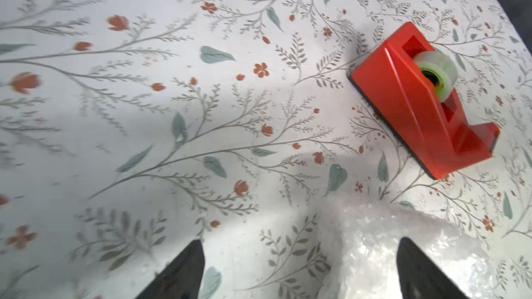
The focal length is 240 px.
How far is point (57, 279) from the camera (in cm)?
13.9
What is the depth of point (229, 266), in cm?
17.3
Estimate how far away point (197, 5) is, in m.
0.24
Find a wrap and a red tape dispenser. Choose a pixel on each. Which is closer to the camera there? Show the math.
Wrap: at (374, 271), depth ≈ 14.7 cm
Red tape dispenser: at (411, 109), depth ≈ 24.6 cm
Compare the depths: 14.7 < 24.6
Closer to the camera: wrap
